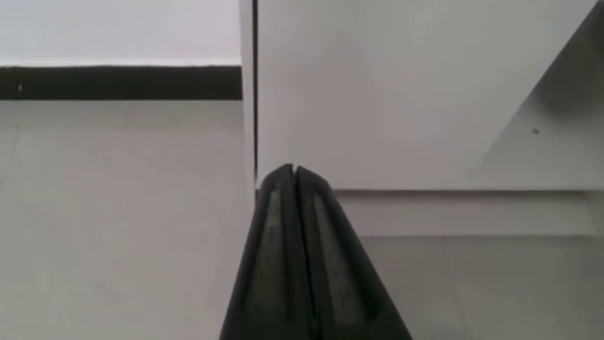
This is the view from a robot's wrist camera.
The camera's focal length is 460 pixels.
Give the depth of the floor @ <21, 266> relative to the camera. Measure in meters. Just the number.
0.593
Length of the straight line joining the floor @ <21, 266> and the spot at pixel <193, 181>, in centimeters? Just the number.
27.2
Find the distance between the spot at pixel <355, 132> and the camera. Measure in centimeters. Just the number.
47.6
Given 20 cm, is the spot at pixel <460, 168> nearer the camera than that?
no
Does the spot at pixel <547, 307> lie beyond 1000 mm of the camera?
no
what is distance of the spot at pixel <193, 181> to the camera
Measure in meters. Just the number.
0.703
